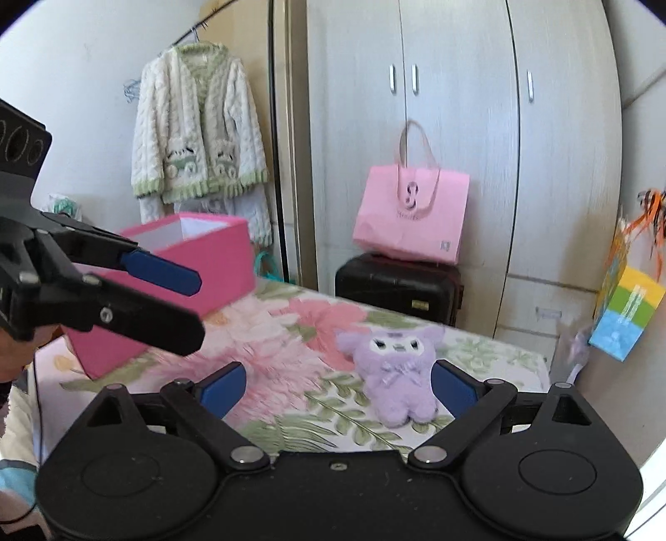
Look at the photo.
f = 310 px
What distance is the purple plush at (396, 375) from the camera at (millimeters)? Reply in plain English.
That's 238 mm.

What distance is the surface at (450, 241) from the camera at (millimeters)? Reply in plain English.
That's 774 mm.

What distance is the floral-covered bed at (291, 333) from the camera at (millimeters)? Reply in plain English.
That's 358 mm.

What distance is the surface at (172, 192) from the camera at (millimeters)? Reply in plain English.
That's 966 mm.

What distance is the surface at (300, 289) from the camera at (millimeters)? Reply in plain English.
That's 459 mm.

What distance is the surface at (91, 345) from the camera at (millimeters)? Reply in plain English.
That's 254 mm.

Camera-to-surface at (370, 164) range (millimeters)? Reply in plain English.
Close to 949 mm.

